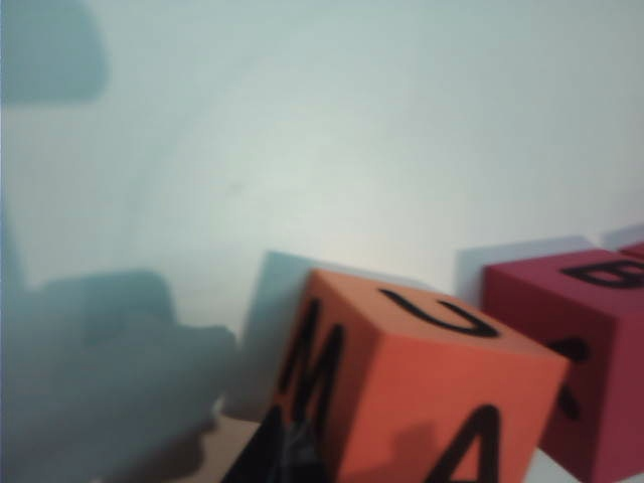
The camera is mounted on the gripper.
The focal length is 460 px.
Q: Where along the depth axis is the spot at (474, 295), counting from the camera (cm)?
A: 15.7 cm
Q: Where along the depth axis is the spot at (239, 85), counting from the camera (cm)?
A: 11.8 cm
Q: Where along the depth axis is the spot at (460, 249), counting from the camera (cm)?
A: 15.1 cm
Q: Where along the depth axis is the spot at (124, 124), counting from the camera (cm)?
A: 11.2 cm
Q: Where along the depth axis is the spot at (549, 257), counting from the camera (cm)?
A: 16.2 cm
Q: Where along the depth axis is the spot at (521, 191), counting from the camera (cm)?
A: 15.4 cm
